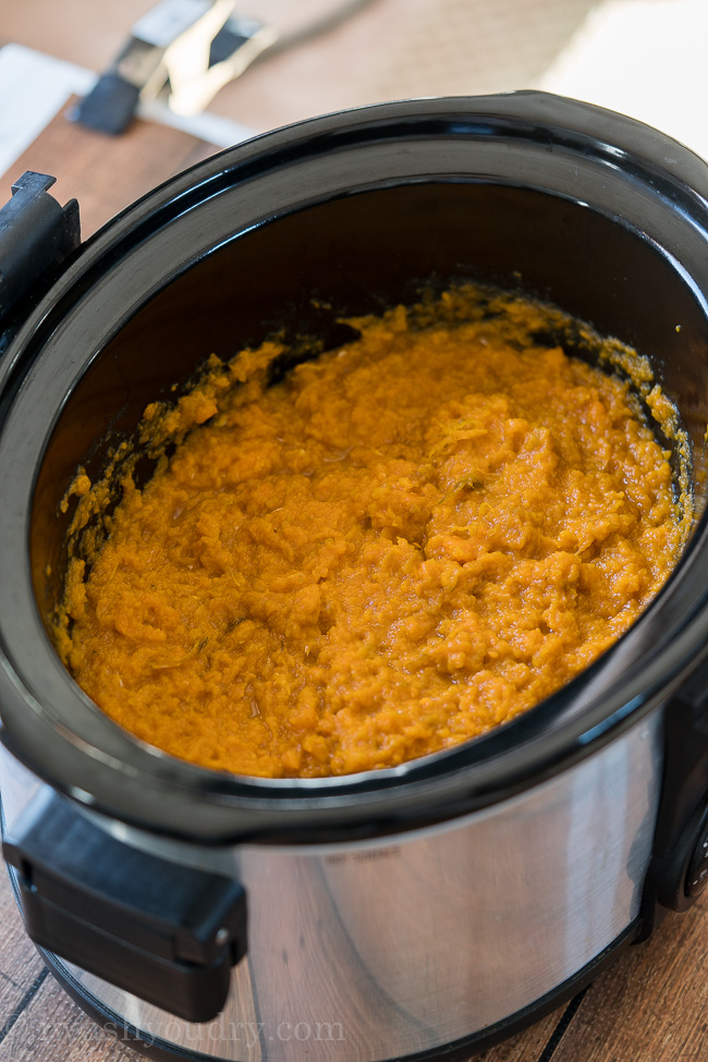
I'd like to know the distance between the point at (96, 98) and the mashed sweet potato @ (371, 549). 31.8 cm
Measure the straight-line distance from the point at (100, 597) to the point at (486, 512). 15.1 cm
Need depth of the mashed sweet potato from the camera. 62.0 cm
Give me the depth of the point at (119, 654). 59.7 cm
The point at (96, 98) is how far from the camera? 80.5 cm
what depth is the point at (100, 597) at 61.1 cm
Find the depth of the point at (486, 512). 62.8 cm
